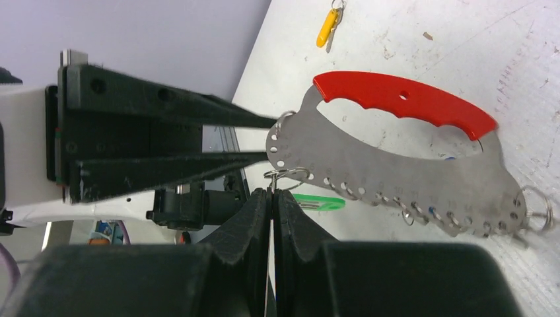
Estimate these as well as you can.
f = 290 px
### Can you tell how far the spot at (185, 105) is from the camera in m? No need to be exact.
around 0.16 metres

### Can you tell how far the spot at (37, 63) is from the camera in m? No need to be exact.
around 0.53 metres

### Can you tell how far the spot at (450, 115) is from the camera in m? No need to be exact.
around 0.17 metres

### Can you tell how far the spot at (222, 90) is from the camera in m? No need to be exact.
around 0.68 metres

